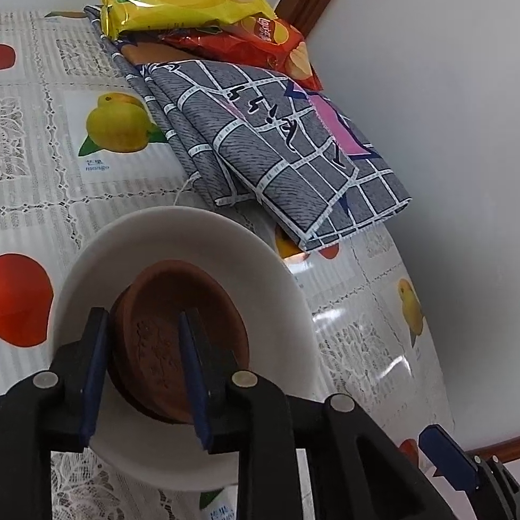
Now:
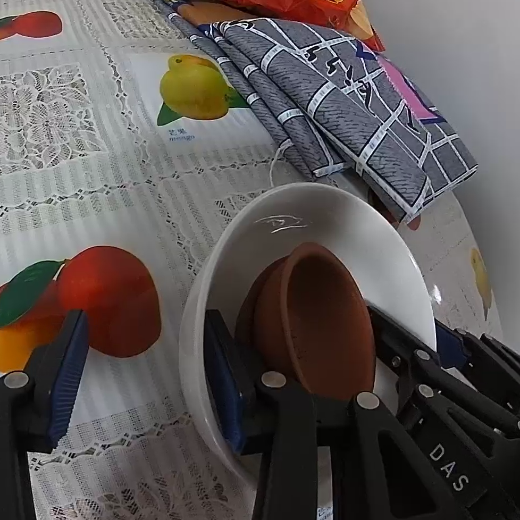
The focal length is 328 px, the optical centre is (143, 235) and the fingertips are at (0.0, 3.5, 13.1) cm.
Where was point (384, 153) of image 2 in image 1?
[281, 184]
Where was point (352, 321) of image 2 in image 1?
[224, 333]
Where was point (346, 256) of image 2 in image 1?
[221, 275]
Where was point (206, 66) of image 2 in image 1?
[133, 104]
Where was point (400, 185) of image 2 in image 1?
[294, 212]
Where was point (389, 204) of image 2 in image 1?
[287, 231]
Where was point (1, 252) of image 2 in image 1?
out of view
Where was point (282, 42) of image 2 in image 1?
[203, 83]
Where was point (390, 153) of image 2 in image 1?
[288, 184]
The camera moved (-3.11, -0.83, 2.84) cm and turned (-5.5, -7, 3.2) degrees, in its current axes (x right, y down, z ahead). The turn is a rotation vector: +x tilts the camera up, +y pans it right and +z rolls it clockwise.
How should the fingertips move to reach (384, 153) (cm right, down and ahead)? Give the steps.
Match in image 1: (281, 184)
Lens distortion: too large to triangulate
Depth ~ 14.3 cm
Right of the camera ~ 13.6 cm
Down from the camera ~ -4.6 cm
Offset = (right, down, depth) - fingertips = (13.6, -4.6, 14.3) - (0.0, 3.5, 13.1) = (13.6, -8.1, 1.2) cm
If I closed now, would that point be between the fingertips? no
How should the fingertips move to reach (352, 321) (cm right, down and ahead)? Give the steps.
Match in image 1: (224, 333)
Lens distortion: too large to triangulate
Depth ~ 11.5 cm
Right of the camera ~ 8.9 cm
Down from the camera ~ 3.6 cm
Offset = (right, down, depth) - fingertips = (8.9, 3.6, 11.5) - (0.0, 3.5, 13.1) = (8.9, 0.1, -1.6) cm
If I closed now, would that point be between the fingertips? no
